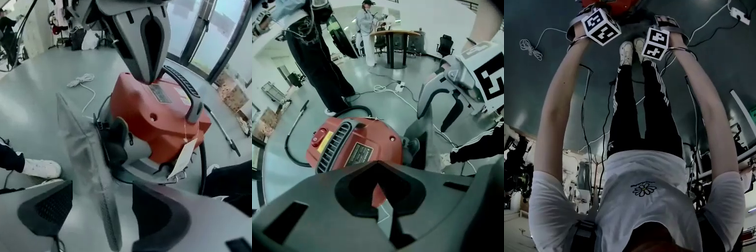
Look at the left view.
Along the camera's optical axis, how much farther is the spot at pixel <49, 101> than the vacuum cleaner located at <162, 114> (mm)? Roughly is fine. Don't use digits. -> Four hundred seventy-three millimetres
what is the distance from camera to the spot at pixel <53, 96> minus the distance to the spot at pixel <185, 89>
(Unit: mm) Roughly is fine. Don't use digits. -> Five hundred six millimetres
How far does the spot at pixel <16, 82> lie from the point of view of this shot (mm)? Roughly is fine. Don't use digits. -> Six hundred eighty-eight millimetres
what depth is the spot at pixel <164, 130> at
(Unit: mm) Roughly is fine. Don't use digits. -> One hundred thirty-nine millimetres
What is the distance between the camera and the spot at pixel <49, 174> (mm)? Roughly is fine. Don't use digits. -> Three hundred thirty-four millimetres
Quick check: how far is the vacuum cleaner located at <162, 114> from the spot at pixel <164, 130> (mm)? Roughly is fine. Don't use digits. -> Twenty-five millimetres
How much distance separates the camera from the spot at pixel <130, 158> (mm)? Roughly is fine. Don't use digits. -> One hundred fifty-eight millimetres
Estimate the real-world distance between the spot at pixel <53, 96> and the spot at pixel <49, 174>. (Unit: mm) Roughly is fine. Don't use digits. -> Six hundred forty-nine millimetres
